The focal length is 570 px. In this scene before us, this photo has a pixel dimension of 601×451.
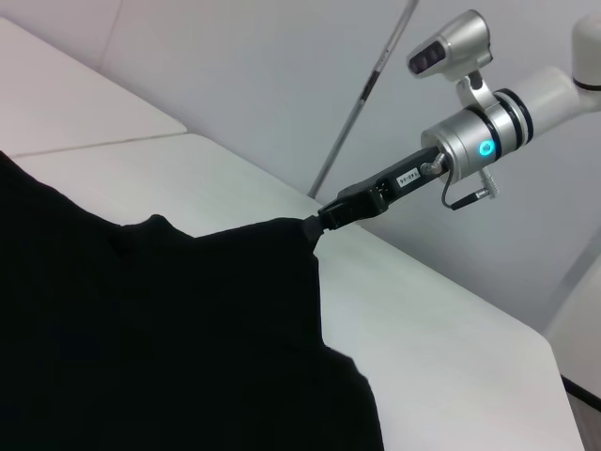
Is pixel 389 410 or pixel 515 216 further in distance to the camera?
pixel 515 216

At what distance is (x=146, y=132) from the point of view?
0.749 m

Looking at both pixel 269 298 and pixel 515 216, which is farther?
pixel 515 216

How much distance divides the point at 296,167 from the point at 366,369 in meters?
0.426

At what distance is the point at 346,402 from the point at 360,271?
0.273m

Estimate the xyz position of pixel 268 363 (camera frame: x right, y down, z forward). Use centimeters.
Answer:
(-1.9, 9.6, 41.2)

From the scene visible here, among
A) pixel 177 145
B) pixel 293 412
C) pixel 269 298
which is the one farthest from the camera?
pixel 177 145

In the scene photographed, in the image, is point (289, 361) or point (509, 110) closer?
point (289, 361)

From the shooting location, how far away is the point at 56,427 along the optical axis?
0.941 feet

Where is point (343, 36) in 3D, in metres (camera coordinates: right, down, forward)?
(0.067, -0.266, 0.791)

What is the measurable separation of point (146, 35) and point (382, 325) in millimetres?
573

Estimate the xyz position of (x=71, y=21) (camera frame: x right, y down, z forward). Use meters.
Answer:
(-0.340, -0.318, 0.884)

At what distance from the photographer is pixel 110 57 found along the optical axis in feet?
2.896

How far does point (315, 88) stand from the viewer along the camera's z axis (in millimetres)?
816

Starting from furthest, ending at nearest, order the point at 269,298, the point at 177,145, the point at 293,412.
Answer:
the point at 177,145 > the point at 269,298 > the point at 293,412

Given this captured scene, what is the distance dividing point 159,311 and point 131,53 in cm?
59.0

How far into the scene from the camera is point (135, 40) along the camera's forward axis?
86.7 centimetres

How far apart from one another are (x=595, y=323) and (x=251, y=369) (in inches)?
84.66

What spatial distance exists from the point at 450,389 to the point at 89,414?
0.333m

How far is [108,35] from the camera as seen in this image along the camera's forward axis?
876mm

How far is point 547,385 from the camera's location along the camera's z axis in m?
0.627

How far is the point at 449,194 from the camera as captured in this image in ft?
2.609

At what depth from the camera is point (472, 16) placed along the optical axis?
49.9cm
